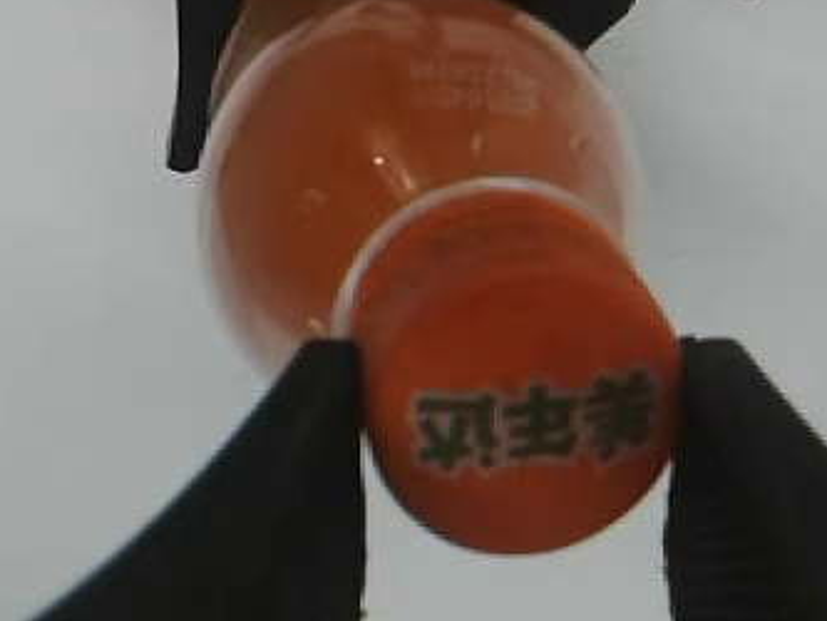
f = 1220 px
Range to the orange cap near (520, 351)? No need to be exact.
around 11 centimetres

